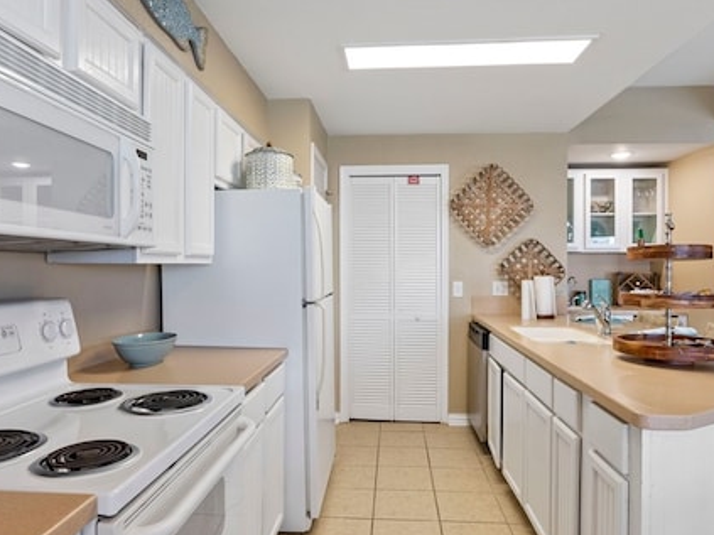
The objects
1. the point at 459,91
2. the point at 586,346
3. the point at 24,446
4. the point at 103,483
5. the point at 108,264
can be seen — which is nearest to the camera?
the point at 103,483

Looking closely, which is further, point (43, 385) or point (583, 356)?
point (583, 356)

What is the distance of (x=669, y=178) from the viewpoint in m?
4.33

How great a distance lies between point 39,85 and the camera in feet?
3.52

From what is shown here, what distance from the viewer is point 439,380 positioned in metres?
3.86

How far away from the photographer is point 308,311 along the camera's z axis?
213 centimetres

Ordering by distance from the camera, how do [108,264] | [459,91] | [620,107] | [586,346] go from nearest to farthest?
[108,264] → [586,346] → [459,91] → [620,107]

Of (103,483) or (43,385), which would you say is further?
(43,385)

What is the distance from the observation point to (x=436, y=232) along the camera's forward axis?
390 cm

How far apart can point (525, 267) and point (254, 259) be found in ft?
8.10

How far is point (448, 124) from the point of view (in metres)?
3.68

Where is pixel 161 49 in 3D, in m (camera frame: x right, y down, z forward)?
(-0.70, -0.77, 1.73)

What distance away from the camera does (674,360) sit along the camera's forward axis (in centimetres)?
171

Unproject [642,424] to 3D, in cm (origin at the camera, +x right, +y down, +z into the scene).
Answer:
(73, 40, 119)

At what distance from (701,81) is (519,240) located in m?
1.77

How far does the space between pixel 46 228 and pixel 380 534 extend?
196cm

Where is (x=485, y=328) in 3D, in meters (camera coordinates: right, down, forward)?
(0.89, 0.43, 3.26)

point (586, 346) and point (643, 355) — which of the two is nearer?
point (643, 355)

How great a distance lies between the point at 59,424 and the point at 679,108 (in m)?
4.51

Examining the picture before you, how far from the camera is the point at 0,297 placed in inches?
51.2

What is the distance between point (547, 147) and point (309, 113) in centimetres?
195

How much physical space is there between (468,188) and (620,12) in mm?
1812

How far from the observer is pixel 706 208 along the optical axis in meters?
3.90
